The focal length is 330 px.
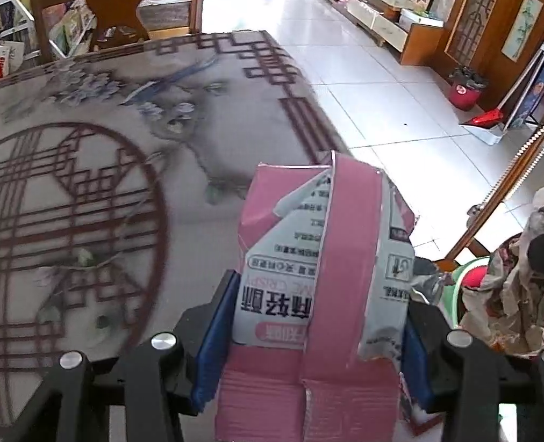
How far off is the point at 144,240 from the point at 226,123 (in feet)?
0.652

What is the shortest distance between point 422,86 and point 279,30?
49.16 inches

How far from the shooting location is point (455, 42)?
1.959 m

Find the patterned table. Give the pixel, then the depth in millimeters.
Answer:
[73,179], 355 millimeters

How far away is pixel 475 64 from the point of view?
1.835 m

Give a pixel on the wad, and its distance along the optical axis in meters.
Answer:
[509,301], 0.137 meters

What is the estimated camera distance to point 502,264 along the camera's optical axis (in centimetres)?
14.9

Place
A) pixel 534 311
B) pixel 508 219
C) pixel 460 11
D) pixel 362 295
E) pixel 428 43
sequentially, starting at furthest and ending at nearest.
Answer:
pixel 428 43 > pixel 460 11 > pixel 508 219 > pixel 534 311 > pixel 362 295

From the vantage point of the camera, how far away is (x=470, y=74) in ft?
5.880

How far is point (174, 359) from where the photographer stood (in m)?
0.077

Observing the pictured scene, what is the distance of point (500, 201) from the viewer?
567 mm

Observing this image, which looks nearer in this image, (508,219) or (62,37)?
(62,37)

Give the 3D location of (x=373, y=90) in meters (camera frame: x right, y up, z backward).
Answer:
(0.636, 0.832, -1.923)

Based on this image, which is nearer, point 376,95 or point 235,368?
point 235,368

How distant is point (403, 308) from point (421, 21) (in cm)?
261.9

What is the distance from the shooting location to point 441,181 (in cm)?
147.8

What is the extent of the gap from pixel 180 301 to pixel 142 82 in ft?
1.245

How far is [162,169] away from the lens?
0.373 metres

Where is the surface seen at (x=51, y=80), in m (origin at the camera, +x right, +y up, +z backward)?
(-0.432, 0.252, -0.487)
